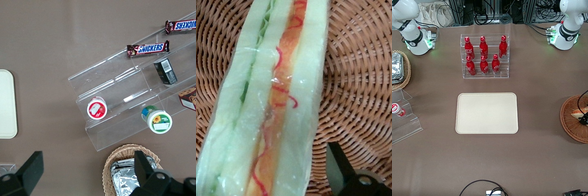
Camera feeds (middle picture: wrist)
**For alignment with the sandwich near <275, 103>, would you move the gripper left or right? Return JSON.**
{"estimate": "right"}

